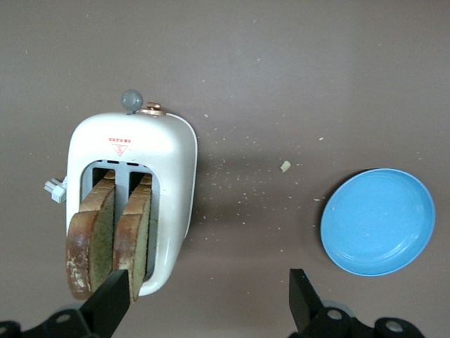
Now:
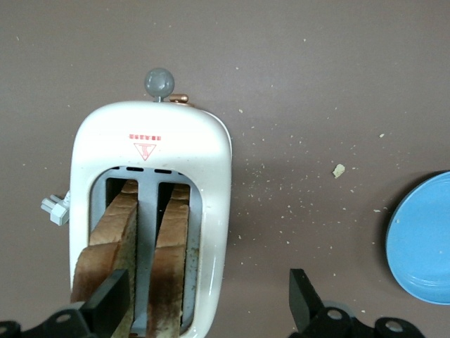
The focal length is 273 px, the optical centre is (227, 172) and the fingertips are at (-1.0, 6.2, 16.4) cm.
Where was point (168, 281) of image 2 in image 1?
[127, 234]
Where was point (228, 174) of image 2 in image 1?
[181, 167]
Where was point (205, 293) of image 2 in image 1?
[162, 253]
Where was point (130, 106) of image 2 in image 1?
[109, 118]
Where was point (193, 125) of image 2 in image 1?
[153, 132]
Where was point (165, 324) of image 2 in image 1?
[124, 260]
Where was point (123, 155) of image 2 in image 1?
[104, 152]
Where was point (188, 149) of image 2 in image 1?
[149, 149]
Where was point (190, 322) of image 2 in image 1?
[152, 273]
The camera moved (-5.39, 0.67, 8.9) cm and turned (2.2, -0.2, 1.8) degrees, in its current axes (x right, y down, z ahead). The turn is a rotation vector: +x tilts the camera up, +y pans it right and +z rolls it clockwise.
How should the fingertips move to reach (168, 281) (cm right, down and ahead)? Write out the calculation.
Same point in image 1: (127, 234)
Lens distortion: small
Without the rotation = (127, 234) rotated by (-2.2, 0.2, -1.8) degrees = (129, 248)
Disparity in x = 129 - 168 = -39 px
Pixels from centre = 129 - 227 = -98 px
Depth = (focal length * move right - pixels from centre * move ahead) / disparity = (273 * (-5.39) - (-98) * 8.9) / (-39) = (-1471.47 - (-872.2)) / (-39) = -599.27 / (-39) = 15.4 cm
Right of the camera = (x - centre x) * depth / focal length = (168 - 227) * 15.4 / 273 = -3.3 cm
Down from the camera = (y - centre y) * depth / focal length = (281 - 172) * 15.4 / 273 = 6.1 cm
Offset = (right, down, depth) - fingertips = (-3.3, 6.1, 15.4) - (-1.0, 6.2, 16.4) = (-2.3, -0.1, -1.0) cm
Is that point where the fingertips would close? maybe
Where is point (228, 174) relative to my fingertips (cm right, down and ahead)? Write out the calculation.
Same point in image 1: (181, 167)
Lens distortion: small
Without the rotation = (181, 167) rotated by (-2.2, 0.2, -1.8) degrees = (182, 179)
Disparity in x = 182 - 228 = -46 px
Pixels from centre = 182 - 227 = -45 px
Depth = (focal length * move right - pixels from centre * move ahead) / disparity = (273 * (-5.39) - (-45) * 8.9) / (-46) = (-1471.47 - (-400.5)) / (-46) = -1070.97 / (-46) = 23.3 cm
Right of the camera = (x - centre x) * depth / focal length = (228 - 227) * 23.3 / 273 = 0.1 cm
Down from the camera = (y - centre y) * depth / focal length = (174 - 172) * 23.3 / 273 = 0.2 cm
Offset = (right, down, depth) - fingertips = (0.1, 0.2, 23.3) - (-1.0, 6.2, 16.4) = (1.1, -6.0, 6.9) cm
Is that point where the fingertips would close? no
